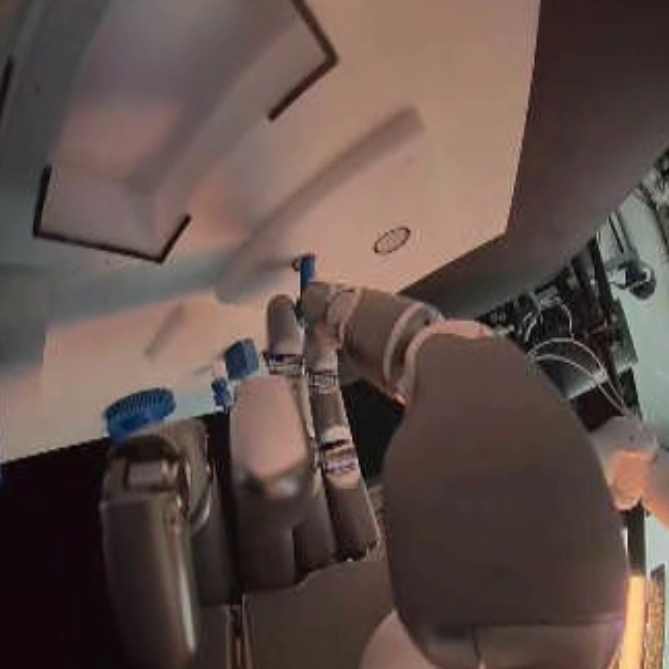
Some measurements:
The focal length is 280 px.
Who's farther from the camera here, pixel column 355, row 241 or pixel column 235, row 233?

Pixel column 355, row 241

depth from camera for pixel column 351, row 224
[cm] No need to be exact. Say it as you would aloud.

Thirteen centimetres

For this image, determine the depth of pixel column 537, row 197. [cm] No need to be exact. Say it as you would aloud.

Eighteen centimetres

Does pixel column 537, row 235 appear deeper in the image than pixel column 197, row 276? True or false?

True

Could you work out the distance between pixel column 435, row 286 and pixel column 537, row 235 (cm)? No need to be exact. Say it as you would aloud.

Thirteen centimetres

Tell me the distance from the camera to pixel column 435, row 286. [cm] No need to be exact. Say it as you would aloud.

Twenty-nine centimetres

